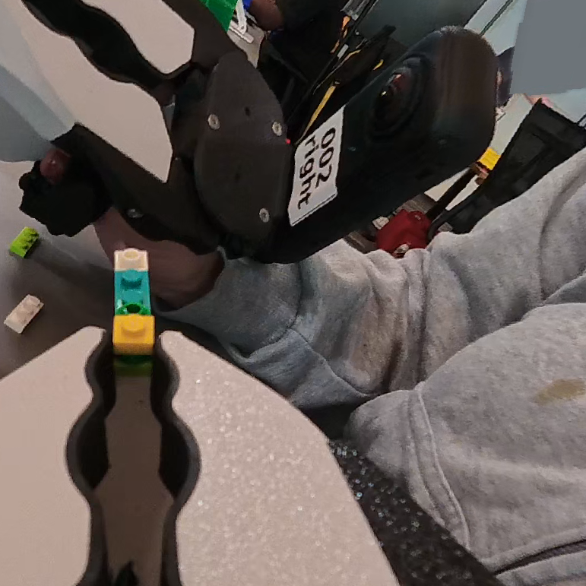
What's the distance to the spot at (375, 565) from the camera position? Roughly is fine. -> Around 8 cm.
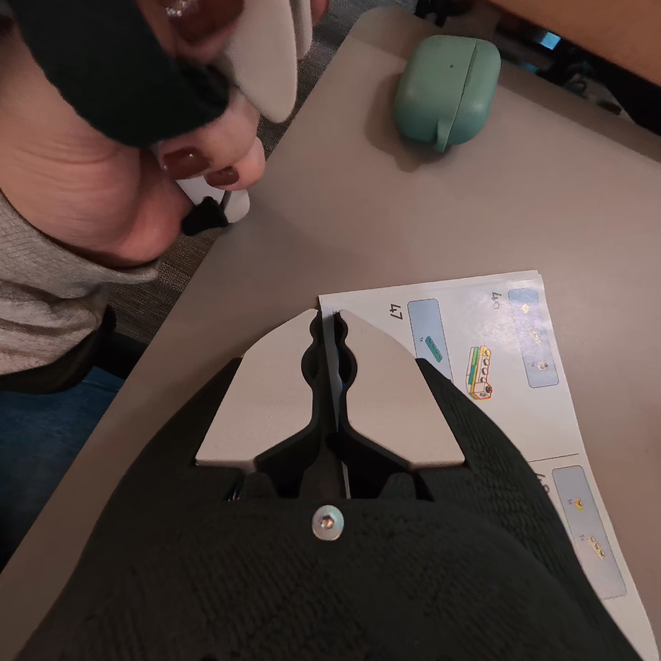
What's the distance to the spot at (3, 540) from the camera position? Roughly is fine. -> Around 22 cm.
